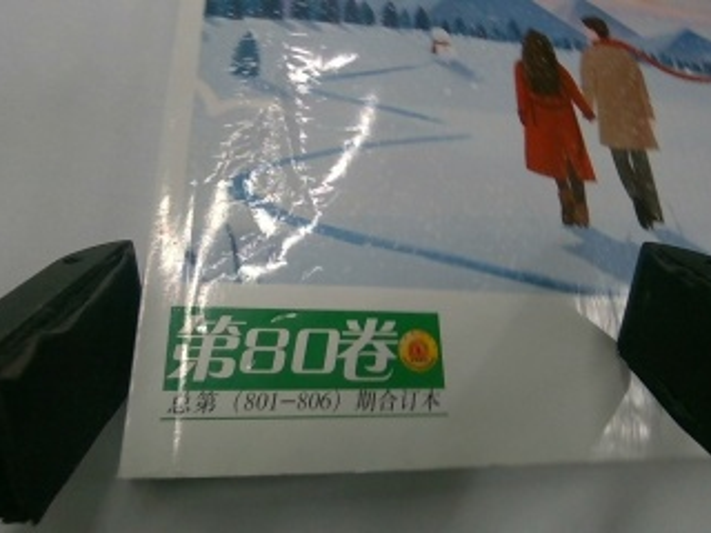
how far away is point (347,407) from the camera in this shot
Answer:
It's 0.085 metres away.
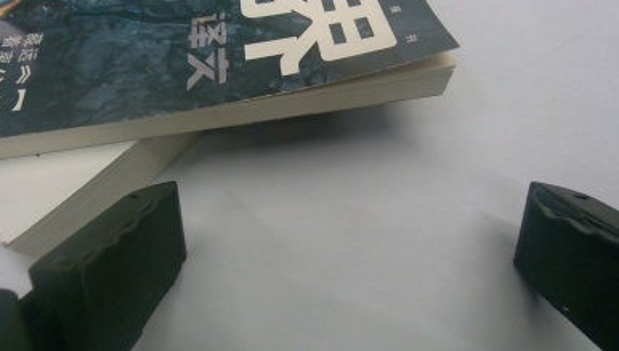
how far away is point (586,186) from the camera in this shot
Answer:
It's 0.102 metres away.
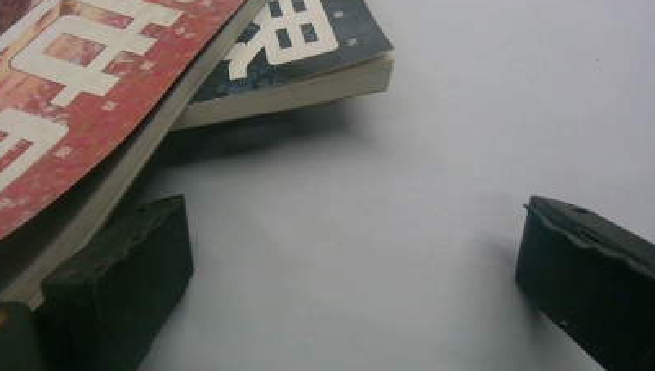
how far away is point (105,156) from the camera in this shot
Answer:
It's 0.072 metres away.
